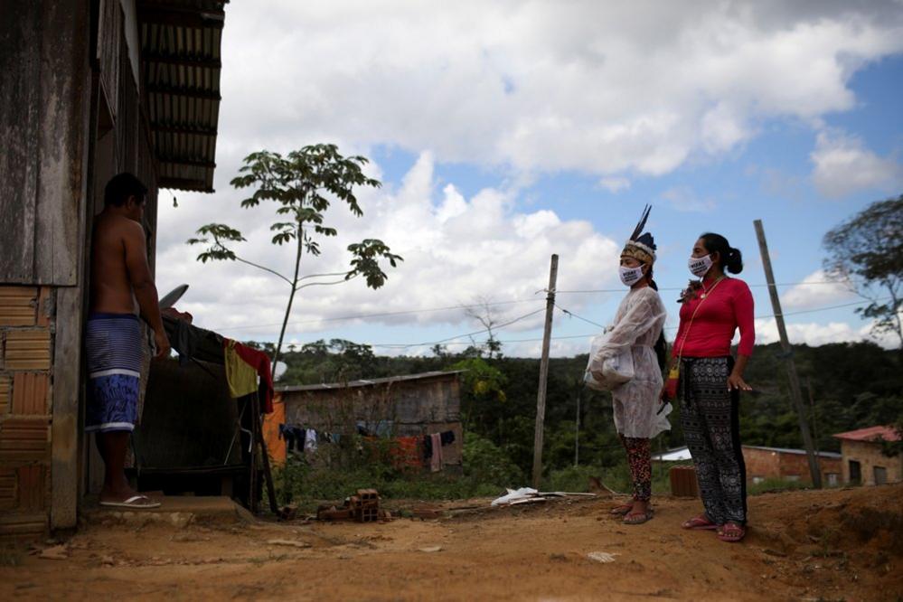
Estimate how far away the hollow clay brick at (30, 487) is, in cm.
415.2
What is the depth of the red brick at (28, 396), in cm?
418.0
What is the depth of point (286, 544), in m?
4.574
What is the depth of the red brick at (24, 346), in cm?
419.5
